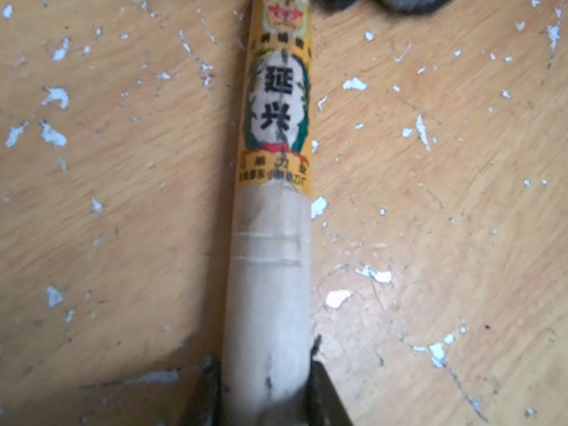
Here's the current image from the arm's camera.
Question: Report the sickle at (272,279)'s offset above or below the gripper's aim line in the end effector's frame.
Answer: up by 1.1 in

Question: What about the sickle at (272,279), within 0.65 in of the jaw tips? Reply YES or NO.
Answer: NO

